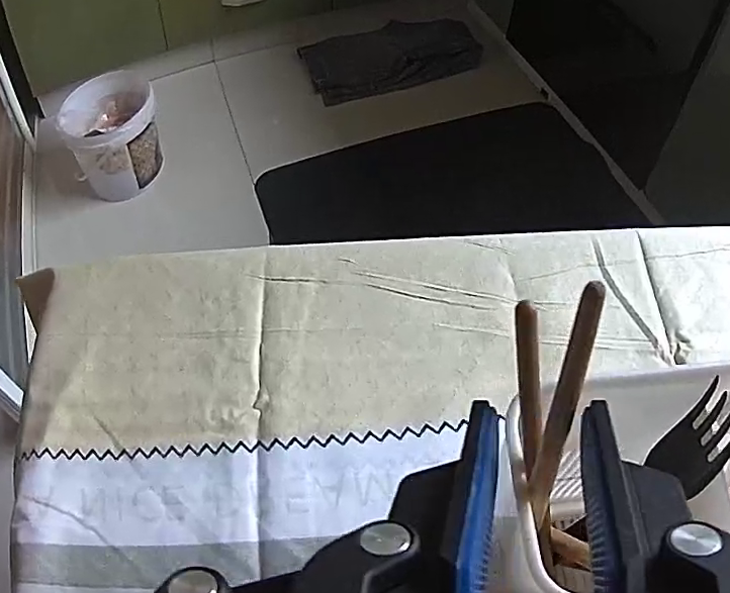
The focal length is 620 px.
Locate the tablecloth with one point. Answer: [300, 336]
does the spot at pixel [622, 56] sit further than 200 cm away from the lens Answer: nope
